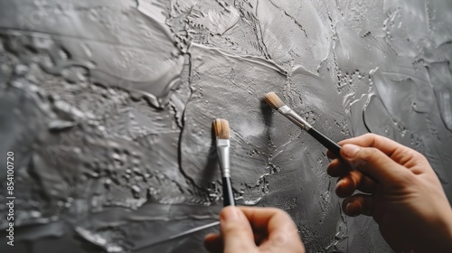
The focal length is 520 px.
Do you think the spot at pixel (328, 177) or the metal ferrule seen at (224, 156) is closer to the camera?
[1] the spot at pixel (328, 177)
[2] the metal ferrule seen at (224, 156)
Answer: [2] the metal ferrule seen at (224, 156)
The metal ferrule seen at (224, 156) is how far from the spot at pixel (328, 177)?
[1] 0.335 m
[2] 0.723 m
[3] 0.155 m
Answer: [3] 0.155 m
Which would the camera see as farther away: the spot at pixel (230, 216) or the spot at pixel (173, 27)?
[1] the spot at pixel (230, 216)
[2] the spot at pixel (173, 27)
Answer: [2] the spot at pixel (173, 27)
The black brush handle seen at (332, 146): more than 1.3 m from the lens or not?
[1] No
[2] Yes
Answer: [1] No
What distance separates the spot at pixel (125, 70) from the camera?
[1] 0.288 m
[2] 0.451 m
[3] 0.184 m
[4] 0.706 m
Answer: [2] 0.451 m
